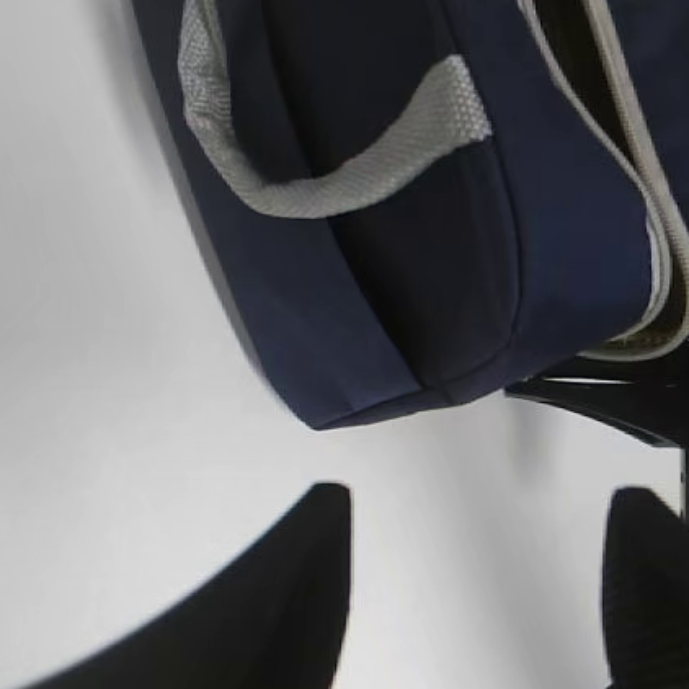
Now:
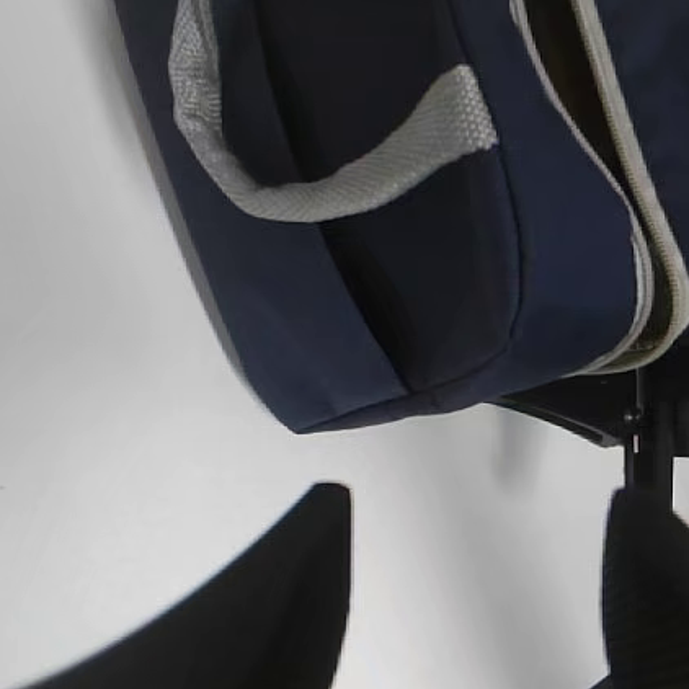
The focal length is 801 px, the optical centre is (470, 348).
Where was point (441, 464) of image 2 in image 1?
[458, 460]
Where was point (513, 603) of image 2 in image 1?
[530, 600]
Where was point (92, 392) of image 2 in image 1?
[109, 390]
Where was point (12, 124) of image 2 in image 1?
[28, 122]
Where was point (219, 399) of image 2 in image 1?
[236, 396]
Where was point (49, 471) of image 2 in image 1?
[68, 468]
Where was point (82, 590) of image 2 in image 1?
[101, 586]
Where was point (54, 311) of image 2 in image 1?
[72, 308]
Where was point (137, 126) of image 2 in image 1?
[153, 123]
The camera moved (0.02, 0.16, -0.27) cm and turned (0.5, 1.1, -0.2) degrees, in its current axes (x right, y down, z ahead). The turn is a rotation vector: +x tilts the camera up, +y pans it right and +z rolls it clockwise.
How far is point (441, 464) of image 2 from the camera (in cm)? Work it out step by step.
Match in image 1: (458, 460)
Lens distortion: small
Without the rotation = (458, 460) rotated by (-0.5, -1.1, 0.2) degrees = (442, 467)
Disparity in y = 467 - 464 = 3 px, too small to triangulate
Depth ≈ 41.0 cm
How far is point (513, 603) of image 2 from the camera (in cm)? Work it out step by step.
Match in image 1: (530, 600)
Lens distortion: small
Without the rotation = (530, 600) rotated by (-0.5, -1.1, 0.2) degrees = (514, 608)
Disparity in y = 608 - 603 = 5 px, too small to triangulate
Depth ≈ 41.6 cm
